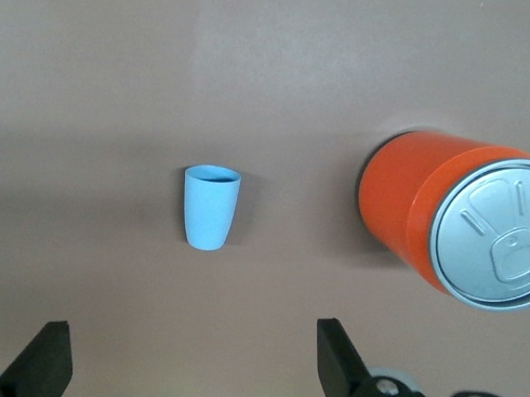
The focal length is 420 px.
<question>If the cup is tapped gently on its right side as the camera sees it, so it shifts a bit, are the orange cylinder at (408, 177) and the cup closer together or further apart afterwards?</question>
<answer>Further apart.</answer>
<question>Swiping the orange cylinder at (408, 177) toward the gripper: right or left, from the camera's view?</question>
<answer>Left.</answer>
